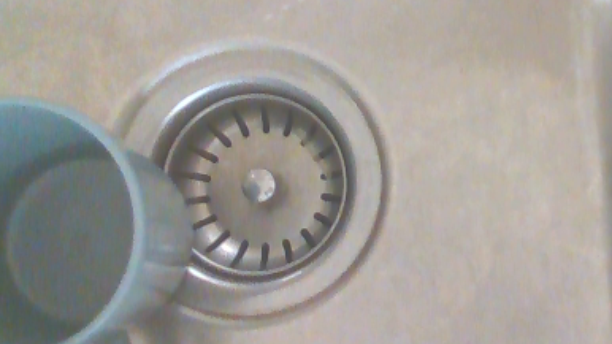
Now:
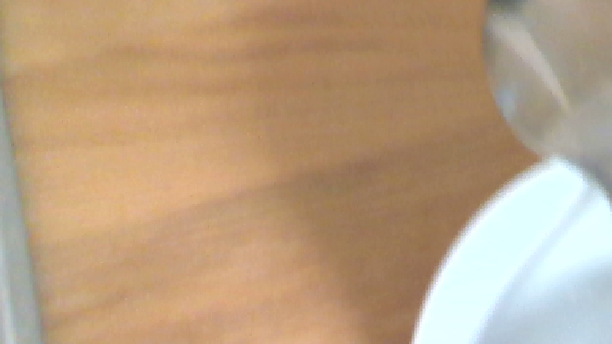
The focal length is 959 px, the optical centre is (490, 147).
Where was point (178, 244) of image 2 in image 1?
out of view
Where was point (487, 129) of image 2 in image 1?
out of view
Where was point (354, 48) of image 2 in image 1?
out of view
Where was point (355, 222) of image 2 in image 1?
out of view
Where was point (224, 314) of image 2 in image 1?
out of view
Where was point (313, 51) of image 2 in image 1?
out of view
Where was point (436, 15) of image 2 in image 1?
out of view
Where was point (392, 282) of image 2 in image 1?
out of view
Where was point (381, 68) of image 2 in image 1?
out of view
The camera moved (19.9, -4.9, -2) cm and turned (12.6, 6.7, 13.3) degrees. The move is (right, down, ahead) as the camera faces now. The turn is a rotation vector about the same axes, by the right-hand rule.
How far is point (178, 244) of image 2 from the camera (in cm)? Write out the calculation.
Match in image 1: out of view, so can't triangulate
Estimated depth ≈ 26.2 cm
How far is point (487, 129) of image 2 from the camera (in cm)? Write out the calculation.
Match in image 1: out of view, so can't triangulate
Estimated depth ≈ 27.8 cm
